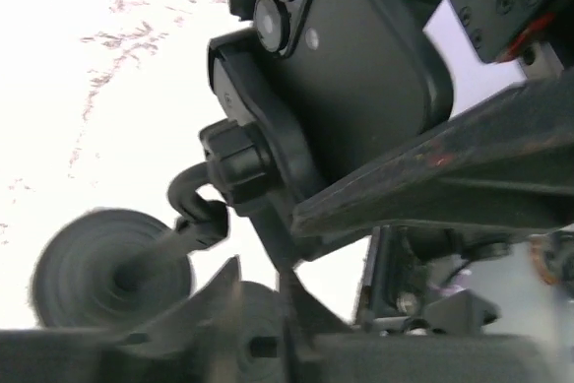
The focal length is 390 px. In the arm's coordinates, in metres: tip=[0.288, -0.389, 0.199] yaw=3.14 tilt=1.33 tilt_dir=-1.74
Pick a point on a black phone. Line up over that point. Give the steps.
Black phone: pixel (346, 55)
Spot straight below the gripper: (258, 268)
Offset right in the image ≈ -0.020 m, ignoring height (the point only appears right of the landing spot because of the viewpoint)
Offset up in the image ≈ 0.032 m
Image right, in the arm's axes = (cos(yaw), sin(yaw)) = (cos(3.14), sin(3.14)) = (-1.000, 0.002)
Image up, in the arm's axes = (-sin(yaw), cos(yaw)) = (-0.002, -1.000)
Move = offset right × image right + offset up × image up = -0.020 × (-1.000, 0.002) + 0.032 × (-0.002, -1.000) = (0.020, -0.032) m
Target = tip + move = (0.288, -0.389) + (0.020, -0.032) = (0.308, -0.421) m
Length of the move = √(0.020² + (-0.032)²) = 0.038 m
Lined up before the move (within 0.02 m)? 0.038 ≥ 0.02, so no
